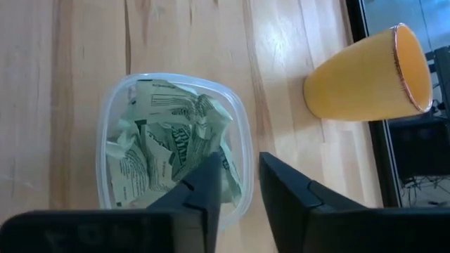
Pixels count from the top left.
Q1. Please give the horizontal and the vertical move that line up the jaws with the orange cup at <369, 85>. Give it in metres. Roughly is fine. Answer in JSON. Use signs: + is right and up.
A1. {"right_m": 0.12, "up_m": 0.02}

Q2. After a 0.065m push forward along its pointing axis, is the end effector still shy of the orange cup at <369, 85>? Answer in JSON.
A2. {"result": true}

